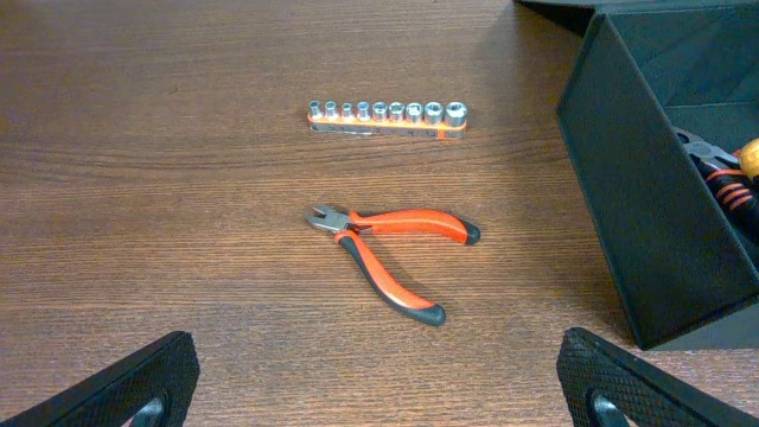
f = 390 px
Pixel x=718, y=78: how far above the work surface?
2.9 cm.
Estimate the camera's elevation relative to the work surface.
21.9 cm.
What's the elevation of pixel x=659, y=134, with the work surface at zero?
7.5 cm.
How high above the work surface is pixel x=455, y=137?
0.0 cm.
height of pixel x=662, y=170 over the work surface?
6.7 cm.
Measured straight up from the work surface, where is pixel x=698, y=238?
6.6 cm.
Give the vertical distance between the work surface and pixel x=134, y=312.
0.0 cm.
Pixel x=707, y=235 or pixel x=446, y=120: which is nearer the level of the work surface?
Pixel x=446, y=120.
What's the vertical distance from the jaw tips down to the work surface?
12.1 cm.
